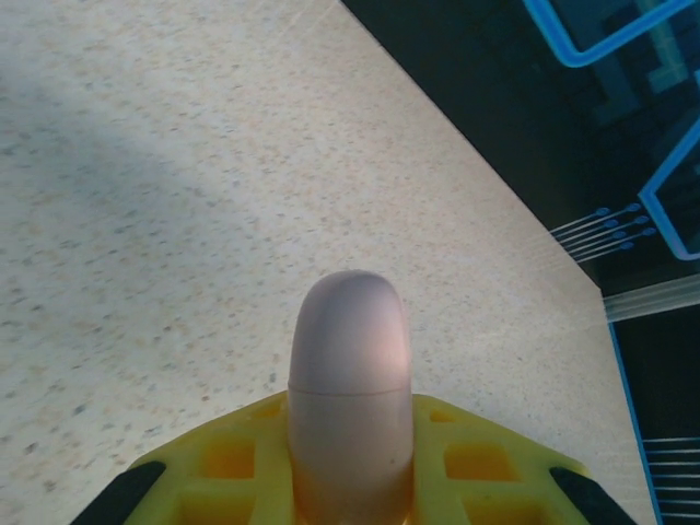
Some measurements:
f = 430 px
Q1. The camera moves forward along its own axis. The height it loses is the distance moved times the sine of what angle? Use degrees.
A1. ~39°

